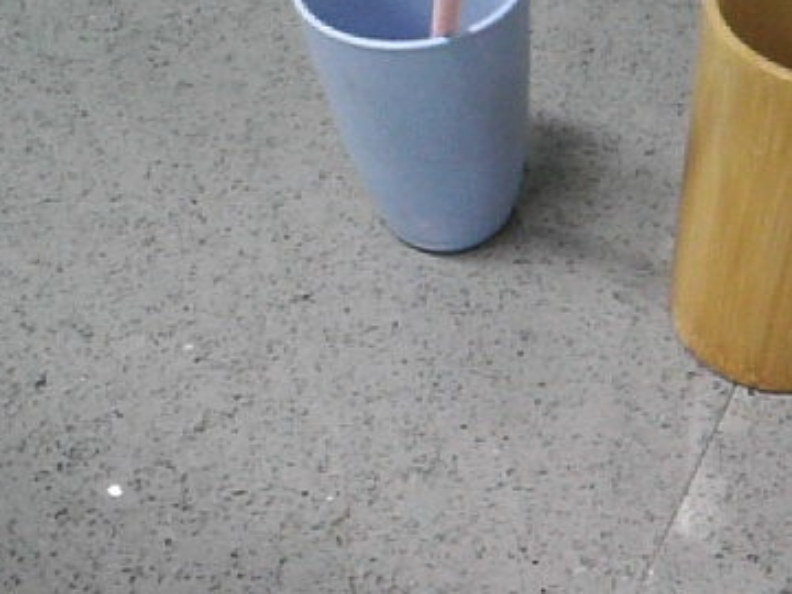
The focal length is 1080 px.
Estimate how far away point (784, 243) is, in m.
0.329
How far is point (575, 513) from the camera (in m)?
0.362
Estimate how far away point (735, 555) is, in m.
0.352
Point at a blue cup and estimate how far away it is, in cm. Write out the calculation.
Position in the image: (430, 111)
Edges: (324, 89), (526, 89)
Size in pixels = 526 − 324 = 202 px
True size ≈ 6.9 cm
Distance = focal length × true size / size in pixels = 1080 × 6.9 / 202 = 36.9 cm
